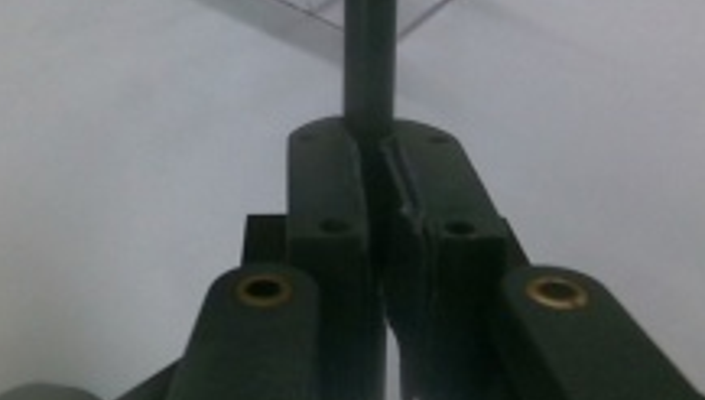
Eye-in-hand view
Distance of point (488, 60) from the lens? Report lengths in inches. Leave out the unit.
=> 10.8
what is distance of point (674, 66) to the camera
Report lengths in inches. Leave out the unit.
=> 10.2
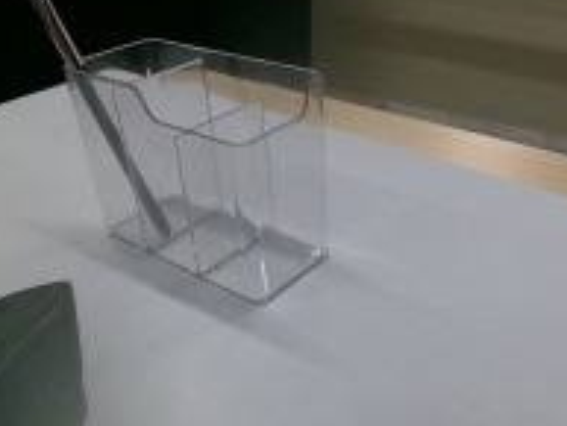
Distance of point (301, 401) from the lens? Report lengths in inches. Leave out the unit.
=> 10.1
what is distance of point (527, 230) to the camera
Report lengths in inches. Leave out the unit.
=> 13.9
